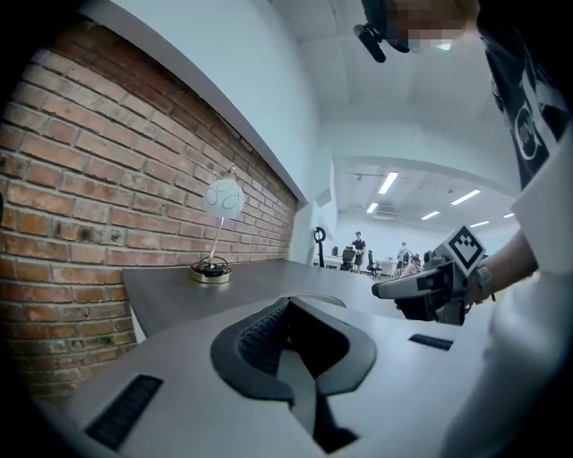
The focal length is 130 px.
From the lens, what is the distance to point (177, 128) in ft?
1.145

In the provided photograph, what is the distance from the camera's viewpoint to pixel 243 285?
439 millimetres

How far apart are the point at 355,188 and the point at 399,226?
2.651 metres

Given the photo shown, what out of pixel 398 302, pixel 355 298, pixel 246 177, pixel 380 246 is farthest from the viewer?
pixel 380 246

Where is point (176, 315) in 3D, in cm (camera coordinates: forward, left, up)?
(18.9, 21.0, -16.3)

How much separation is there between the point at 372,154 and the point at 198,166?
190.0 cm

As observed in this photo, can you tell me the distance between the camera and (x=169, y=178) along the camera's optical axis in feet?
1.234

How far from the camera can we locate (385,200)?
4.563m

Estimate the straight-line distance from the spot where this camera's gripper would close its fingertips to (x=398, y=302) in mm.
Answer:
196

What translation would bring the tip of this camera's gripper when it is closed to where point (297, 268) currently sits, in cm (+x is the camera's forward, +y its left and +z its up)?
(84.1, -7.0, -22.7)

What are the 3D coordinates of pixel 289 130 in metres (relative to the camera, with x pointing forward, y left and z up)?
(0.896, -0.021, 0.771)

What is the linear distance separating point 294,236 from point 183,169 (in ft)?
4.209

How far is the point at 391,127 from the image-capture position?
1.340m

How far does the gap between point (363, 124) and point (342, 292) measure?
7.299 ft

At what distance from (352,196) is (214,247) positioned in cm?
544.2

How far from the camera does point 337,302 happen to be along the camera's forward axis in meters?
0.272

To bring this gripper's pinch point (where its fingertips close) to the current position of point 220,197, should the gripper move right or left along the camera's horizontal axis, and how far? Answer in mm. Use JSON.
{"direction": "left", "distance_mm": 198}

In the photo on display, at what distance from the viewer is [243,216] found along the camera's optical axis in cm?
77.9

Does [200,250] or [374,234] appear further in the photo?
[374,234]

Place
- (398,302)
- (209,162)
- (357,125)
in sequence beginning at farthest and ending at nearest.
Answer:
(357,125) → (209,162) → (398,302)

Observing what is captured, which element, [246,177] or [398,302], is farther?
[246,177]

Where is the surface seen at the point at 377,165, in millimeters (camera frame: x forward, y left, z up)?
(1582, -1274, 921)

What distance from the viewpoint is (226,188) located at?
37.2cm

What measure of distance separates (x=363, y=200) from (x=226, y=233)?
219.91 inches

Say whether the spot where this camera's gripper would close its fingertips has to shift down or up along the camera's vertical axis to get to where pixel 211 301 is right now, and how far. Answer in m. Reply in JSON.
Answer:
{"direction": "down", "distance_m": 0.122}

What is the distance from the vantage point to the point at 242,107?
453 mm

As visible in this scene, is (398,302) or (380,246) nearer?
(398,302)
